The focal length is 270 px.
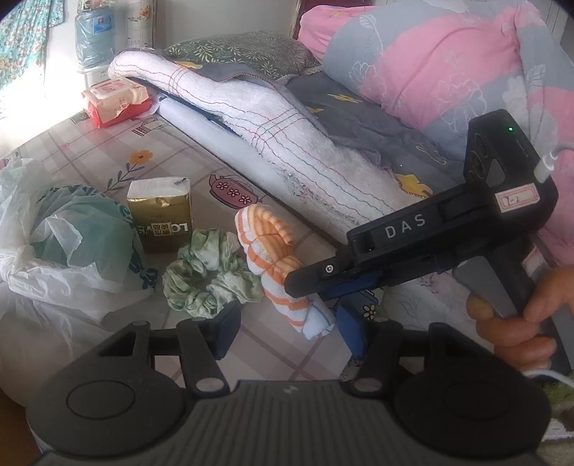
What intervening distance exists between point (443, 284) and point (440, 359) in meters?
0.21

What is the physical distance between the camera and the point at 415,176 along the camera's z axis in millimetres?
368

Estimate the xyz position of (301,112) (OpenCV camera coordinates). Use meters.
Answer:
(0.016, -0.184, 0.342)

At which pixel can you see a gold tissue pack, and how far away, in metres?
(161, 214), 0.206 metres

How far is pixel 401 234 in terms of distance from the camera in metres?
0.12

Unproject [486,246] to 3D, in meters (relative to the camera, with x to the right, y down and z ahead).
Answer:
(0.112, 0.002, 0.124)

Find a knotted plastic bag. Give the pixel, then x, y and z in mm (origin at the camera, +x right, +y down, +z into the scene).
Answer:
(64, 244), at (-160, 0, 140)

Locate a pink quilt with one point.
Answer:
(430, 72)

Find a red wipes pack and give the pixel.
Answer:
(114,102)

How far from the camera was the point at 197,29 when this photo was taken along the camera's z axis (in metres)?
1.49

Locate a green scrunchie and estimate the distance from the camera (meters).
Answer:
[208, 276], 0.217 meters

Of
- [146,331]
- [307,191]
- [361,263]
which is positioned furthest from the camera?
[307,191]

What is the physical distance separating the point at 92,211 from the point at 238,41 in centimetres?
59.8

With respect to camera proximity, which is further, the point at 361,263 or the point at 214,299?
the point at 214,299

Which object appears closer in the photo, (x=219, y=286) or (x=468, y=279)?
(x=468, y=279)

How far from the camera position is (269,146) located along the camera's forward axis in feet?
1.04

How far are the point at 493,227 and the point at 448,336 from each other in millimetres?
71

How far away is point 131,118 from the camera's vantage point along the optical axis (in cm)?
39.9

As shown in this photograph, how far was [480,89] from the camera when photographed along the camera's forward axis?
303 mm

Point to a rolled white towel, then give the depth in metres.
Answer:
(287, 151), 0.312 metres

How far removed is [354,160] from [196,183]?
20.8cm

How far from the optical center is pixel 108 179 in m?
0.29

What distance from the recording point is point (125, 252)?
7.24 inches
